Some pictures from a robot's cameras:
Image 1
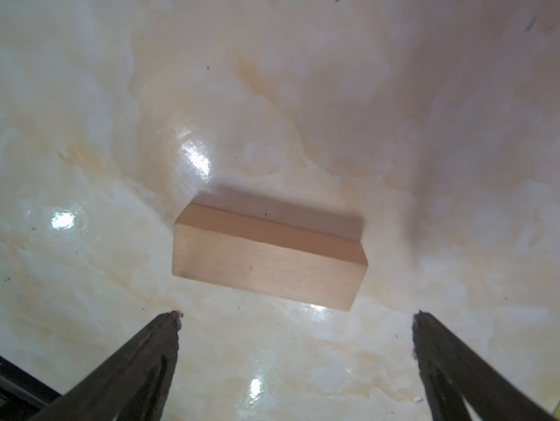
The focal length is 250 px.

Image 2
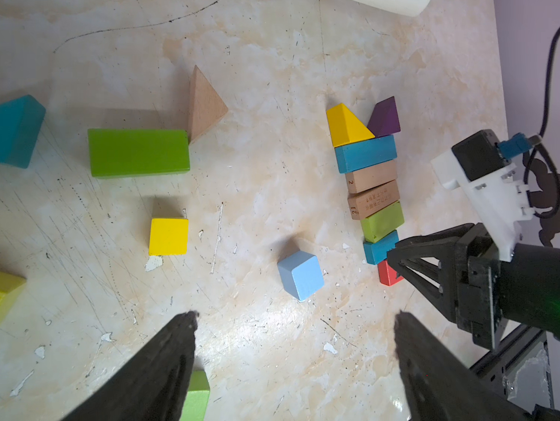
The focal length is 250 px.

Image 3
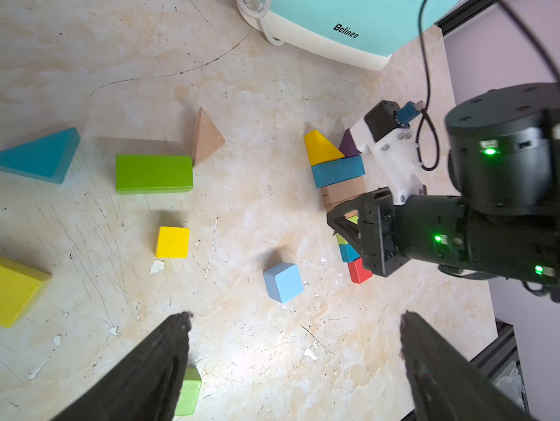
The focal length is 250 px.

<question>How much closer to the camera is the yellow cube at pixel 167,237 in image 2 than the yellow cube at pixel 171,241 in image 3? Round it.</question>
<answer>4 centimetres.</answer>
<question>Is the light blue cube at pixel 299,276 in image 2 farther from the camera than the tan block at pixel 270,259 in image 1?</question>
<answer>Yes.</answer>
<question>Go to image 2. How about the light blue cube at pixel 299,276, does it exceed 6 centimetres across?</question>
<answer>No.</answer>
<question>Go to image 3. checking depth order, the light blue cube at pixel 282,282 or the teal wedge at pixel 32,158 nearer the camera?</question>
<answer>The teal wedge.</answer>
